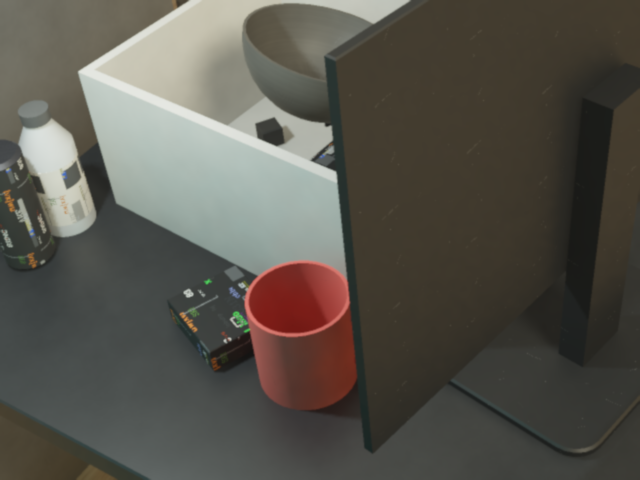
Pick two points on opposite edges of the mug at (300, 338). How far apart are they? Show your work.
Actual size: about 12.9 cm
Endpoints: (292, 261), (308, 409)
Size in the image = sqrt((308 - 292)^2 + (409 - 261)^2) = 149 px
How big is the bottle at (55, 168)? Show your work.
Actual size: about 15.1 cm
Endpoints: (30, 101), (79, 232)
Size in the image = sqrt((79 - 30)^2 + (232 - 101)^2) = 140 px
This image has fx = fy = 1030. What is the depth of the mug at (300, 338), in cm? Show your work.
Depth = focal length * actual size / size in the image = 1030 * 12.9 / 149 = 89.2 cm
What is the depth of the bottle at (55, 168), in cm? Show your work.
Depth = focal length * actual size / size in the image = 1030 * 15.1 / 140 = 111.1 cm
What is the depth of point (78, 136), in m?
1.48
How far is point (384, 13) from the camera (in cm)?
111.6
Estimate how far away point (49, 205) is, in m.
1.07
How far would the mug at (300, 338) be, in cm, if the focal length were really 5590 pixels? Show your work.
Depth = focal length * actual size / size in the image = 5590 * 12.9 / 149 = 484.0 cm
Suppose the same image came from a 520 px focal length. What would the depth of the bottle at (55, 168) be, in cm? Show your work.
Depth = focal length * actual size / size in the image = 520 * 15.1 / 140 = 56.1 cm
